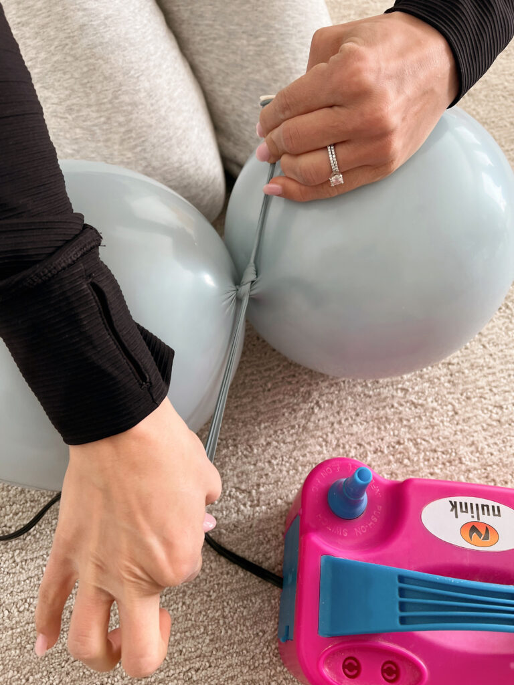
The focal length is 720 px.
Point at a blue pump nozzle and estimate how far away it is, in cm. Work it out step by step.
Position in the image: (350, 494)
Opposite edges: (336, 515), (367, 467)
Size in the image = sqrt((367 - 336)**2 + (515 - 467)**2) = 57 px
Real size ~ 3.1 cm
Depth = focal length * real size / size in the image = 720 * 3.1 / 57 = 39.2 cm
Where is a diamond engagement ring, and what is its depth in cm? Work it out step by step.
Position in the image: (334, 168)
Opposite edges: (330, 145), (338, 184)
Size in the image = sqrt((338 - 330)**2 + (184 - 145)**2) = 40 px
Real size ~ 2.1 cm
Depth = focal length * real size / size in the image = 720 * 2.1 / 40 = 37.8 cm
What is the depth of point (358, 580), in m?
0.378
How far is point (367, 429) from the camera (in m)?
0.525
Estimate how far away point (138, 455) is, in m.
0.322
